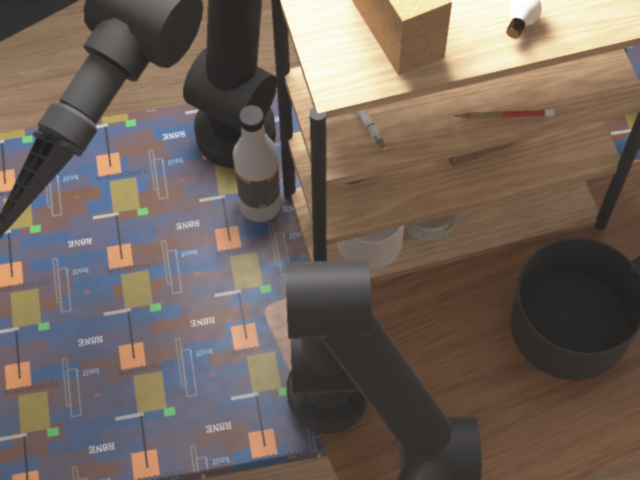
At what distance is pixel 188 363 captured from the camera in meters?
1.67

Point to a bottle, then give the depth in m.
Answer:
[256, 168], 1.647 m

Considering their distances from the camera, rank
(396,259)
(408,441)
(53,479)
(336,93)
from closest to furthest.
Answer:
(336,93), (408,441), (53,479), (396,259)

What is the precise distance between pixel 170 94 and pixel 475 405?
133.9 centimetres

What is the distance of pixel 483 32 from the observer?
1.36 m

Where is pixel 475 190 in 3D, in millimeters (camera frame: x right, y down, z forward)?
(203, -65, 1608)

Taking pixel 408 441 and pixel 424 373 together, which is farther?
pixel 424 373

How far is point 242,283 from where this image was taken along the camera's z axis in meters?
1.73

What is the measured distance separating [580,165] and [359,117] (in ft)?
1.08

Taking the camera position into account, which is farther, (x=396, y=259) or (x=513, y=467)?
(x=396, y=259)

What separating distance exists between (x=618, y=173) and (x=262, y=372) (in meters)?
0.54

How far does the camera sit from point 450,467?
1.45 meters

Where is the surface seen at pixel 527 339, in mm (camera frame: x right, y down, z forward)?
(273, 131, 1625)

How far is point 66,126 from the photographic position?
4.371ft

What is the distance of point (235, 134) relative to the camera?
177.7 centimetres

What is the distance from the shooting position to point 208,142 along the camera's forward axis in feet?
5.89

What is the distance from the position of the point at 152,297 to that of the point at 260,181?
225 mm

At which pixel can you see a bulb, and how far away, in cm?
(522, 16), 133.9 cm

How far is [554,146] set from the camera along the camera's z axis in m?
1.64
